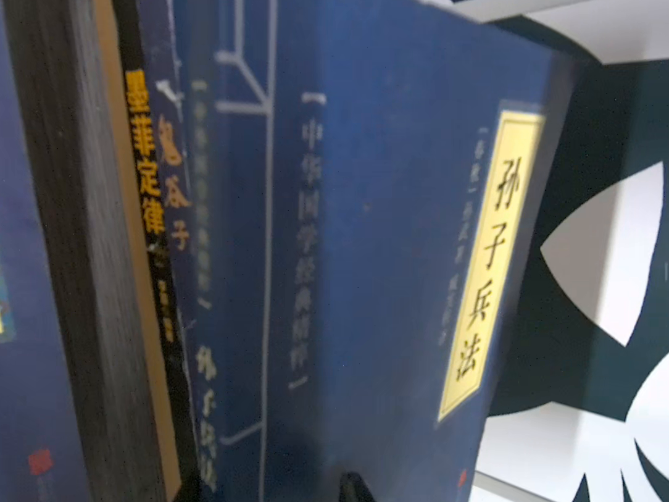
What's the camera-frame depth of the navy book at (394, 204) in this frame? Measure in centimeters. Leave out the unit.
9.2
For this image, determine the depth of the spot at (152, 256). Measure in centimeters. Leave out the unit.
10.9
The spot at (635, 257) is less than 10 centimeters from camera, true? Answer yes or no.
No
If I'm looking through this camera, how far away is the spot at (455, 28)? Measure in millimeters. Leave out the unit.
92
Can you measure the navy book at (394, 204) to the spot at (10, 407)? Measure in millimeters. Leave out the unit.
109
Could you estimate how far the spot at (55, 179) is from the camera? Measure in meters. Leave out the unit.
0.120
